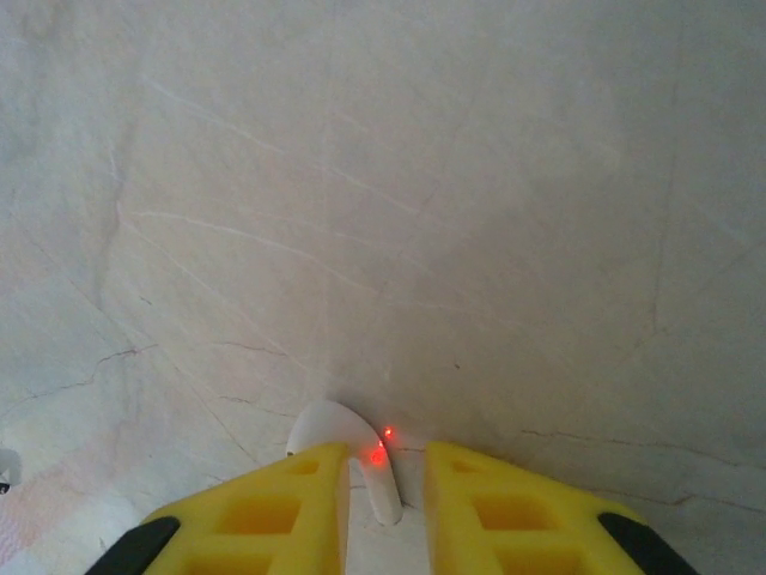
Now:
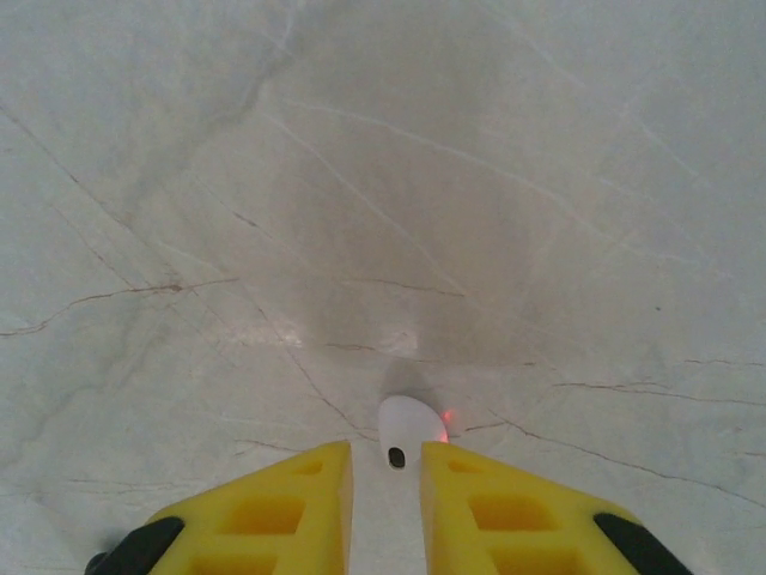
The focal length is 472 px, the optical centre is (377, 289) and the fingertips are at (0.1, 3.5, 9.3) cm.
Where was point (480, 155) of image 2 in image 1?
[243, 229]
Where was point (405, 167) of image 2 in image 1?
[205, 248]
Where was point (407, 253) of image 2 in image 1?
[235, 318]
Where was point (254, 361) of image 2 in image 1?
[188, 408]
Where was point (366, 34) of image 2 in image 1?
[146, 154]
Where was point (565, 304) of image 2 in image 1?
[366, 361]
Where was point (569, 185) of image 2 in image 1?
[314, 242]
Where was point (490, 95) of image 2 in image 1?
[227, 177]
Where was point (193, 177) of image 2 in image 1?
[114, 274]
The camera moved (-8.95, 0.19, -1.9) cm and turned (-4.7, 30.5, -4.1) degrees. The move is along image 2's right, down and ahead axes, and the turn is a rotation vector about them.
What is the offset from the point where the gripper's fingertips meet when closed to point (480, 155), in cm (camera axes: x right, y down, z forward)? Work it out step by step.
Same point in image 1: (243, 229)
Lens distortion: small
Without the rotation = (243, 229) rotated by (4.7, -30.5, 4.1) degrees = (-115, 131)
Disparity in x = -115 - 480 = -595 px
Pixels from centre = -115 - 377 = -492 px
Depth = (focal length * move right - pixels from centre * move ahead) / disparity = (472 * (-8.95) - (-492) * (-1.9)) / (-595) = (-4224.4 - 934.8) / (-595) = -5159.2 / (-595) = 8.7 cm
Right of the camera = (x - centre x) * depth / focal length = (480 - 377) * 8.7 / 472 = 1.9 cm
Down from the camera = (y - centre y) * depth / focal length = (155 - 289) * 8.7 / 472 = -2.5 cm
From the fingertips = (right, down, depth) - fingertips = (1.9, -2.5, 8.7) - (0.1, 3.5, 9.3) = (1.8, -6.0, -0.6) cm
Between the fingers? no
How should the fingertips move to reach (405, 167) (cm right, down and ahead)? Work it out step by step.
Same point in image 1: (205, 248)
Lens distortion: small
Without the rotation = (205, 248) rotated by (4.7, -30.5, 4.1) degrees = (-195, 148)
Disparity in x = -195 - 405 = -600 px
Pixels from centre = -195 - 377 = -572 px
Depth = (focal length * move right - pixels from centre * move ahead) / disparity = (472 * (-8.95) - (-572) * (-1.9)) / (-600) = (-4224.4 - 1086.8) / (-600) = -5311.2 / (-600) = 8.9 cm
Right of the camera = (x - centre x) * depth / focal length = (405 - 377) * 8.9 / 472 = 0.5 cm
Down from the camera = (y - centre y) * depth / focal length = (167 - 289) * 8.9 / 472 = -2.3 cm
From the fingertips = (right, down, depth) - fingertips = (0.5, -2.3, 8.9) - (0.1, 3.5, 9.3) = (0.4, -5.8, -0.4) cm
Between the fingers? no
